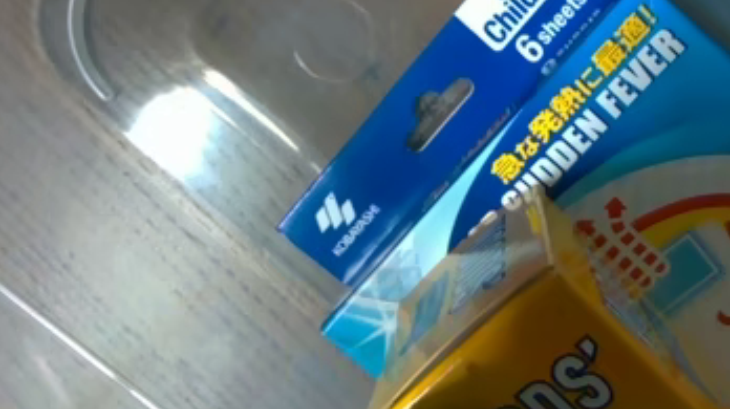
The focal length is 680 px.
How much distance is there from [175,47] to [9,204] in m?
0.06

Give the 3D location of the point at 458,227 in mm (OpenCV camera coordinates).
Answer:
(20, 5, 143)

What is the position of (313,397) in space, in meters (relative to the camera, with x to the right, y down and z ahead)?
(-0.014, 0.054, 0.191)

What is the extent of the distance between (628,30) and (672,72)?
0.01 meters

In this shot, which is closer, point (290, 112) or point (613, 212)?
point (613, 212)

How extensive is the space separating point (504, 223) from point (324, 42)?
0.07m

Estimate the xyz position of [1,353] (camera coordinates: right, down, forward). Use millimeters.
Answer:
(-102, 42, 204)

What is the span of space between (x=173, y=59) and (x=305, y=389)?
9.4 centimetres

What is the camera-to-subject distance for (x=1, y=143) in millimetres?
190

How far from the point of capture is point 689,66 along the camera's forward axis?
0.414 feet

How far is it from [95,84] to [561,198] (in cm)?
12.0

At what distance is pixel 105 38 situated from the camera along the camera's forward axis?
0.18 m

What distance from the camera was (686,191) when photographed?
0.435ft

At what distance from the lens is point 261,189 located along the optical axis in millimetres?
180

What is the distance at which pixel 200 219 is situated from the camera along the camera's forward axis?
0.18 m

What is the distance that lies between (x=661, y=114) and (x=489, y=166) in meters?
0.04

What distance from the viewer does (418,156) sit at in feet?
0.54

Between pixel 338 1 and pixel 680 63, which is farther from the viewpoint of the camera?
pixel 338 1

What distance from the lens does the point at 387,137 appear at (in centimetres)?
16.6

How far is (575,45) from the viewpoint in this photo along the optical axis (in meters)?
0.13

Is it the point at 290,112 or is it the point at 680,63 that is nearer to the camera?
the point at 680,63

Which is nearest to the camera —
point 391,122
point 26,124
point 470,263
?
point 470,263

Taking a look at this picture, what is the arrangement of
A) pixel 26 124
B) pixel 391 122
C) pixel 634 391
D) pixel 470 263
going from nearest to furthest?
pixel 634 391, pixel 470 263, pixel 391 122, pixel 26 124
